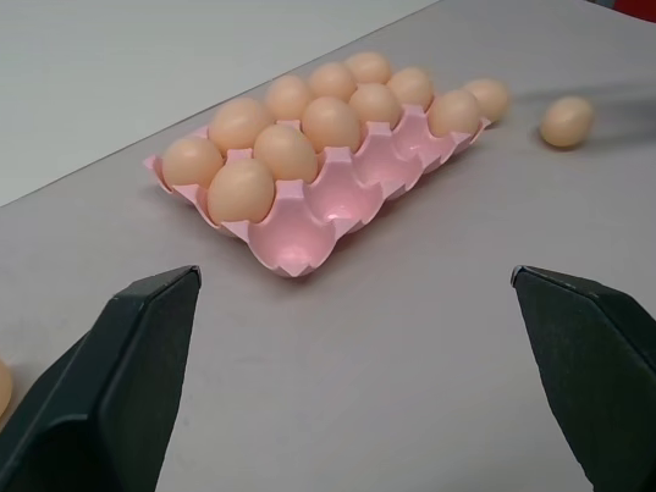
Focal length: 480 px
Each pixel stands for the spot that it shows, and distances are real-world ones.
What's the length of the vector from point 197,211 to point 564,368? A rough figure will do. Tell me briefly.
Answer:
About 256 mm apart.
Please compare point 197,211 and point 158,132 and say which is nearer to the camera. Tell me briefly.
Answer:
Pretty sure it's point 197,211.
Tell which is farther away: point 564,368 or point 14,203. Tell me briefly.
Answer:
It's point 14,203.
